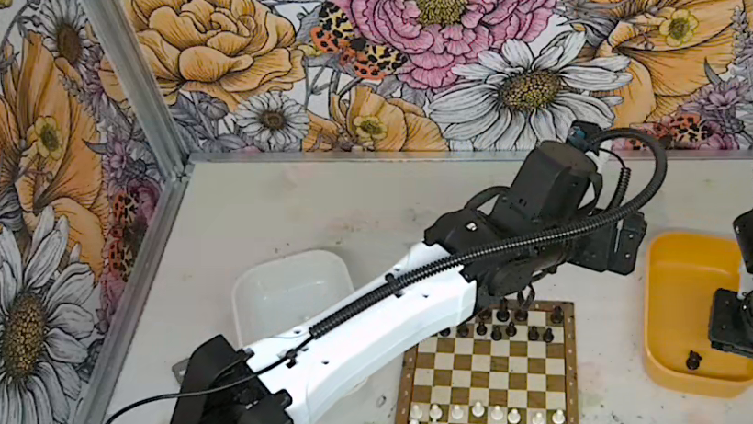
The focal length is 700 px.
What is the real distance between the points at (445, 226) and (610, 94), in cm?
68.8
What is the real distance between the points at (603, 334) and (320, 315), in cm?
58.5
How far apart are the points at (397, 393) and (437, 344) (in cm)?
8.9
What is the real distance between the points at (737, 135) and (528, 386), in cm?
64.4
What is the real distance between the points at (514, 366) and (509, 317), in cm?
7.9
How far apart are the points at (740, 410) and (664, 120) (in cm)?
53.2
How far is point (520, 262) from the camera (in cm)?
59.3
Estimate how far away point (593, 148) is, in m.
0.691
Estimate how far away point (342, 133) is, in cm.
126.0
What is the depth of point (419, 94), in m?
1.189
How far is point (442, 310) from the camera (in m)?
0.543
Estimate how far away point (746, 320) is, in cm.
78.1
